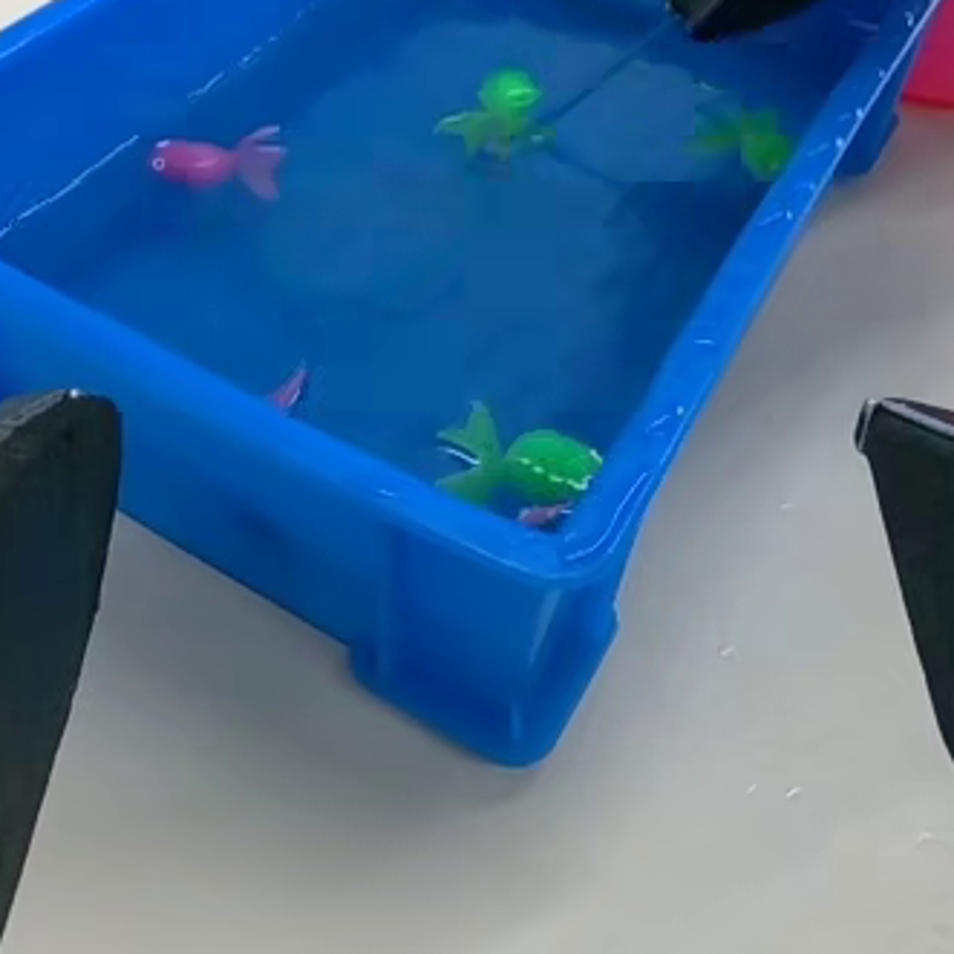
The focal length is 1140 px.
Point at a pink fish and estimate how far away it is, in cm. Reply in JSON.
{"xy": [191, 162], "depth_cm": 32.4}
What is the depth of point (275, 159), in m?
0.337
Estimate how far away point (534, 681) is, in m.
0.229
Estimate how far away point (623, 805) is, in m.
0.231
